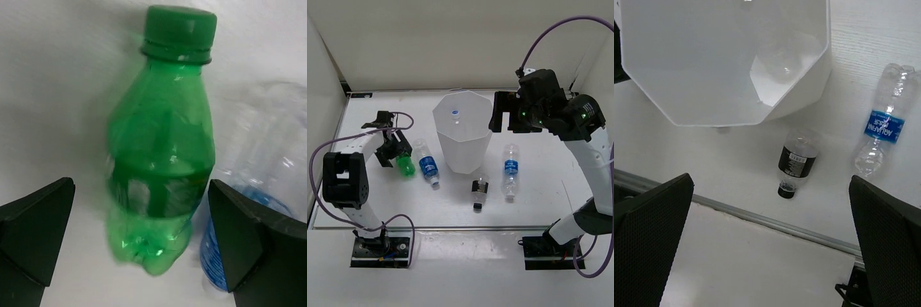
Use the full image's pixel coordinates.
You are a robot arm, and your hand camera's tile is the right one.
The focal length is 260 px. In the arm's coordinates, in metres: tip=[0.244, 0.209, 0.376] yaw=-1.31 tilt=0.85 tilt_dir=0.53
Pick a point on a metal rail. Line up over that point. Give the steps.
Metal rail: at (767, 219)
Going straight down, the gripper lands at: (832, 144)
Error right in the picture ≈ -0.129 m
Error up in the picture ≈ -0.159 m
Picture right, in the arm's axes = (cos(yaw), sin(yaw)) = (cos(-1.31), sin(-1.31)) = (0.258, -0.966)
Picture up, in the arm's axes = (-sin(yaw), cos(yaw)) = (0.966, 0.258)
Move = error right × picture right + error up × picture up = -0.129 × (0.258, -0.966) + (-0.159) × (0.966, 0.258) = (-0.187, 0.084) m
Goal = tip + move = (0.244, 0.209) + (-0.187, 0.084) = (0.057, 0.293) m
Distance to move = √((-0.187)² + 0.084²) = 0.205 m
Already lined up (within 0.02 m)? 0.205 ≥ 0.02, so no
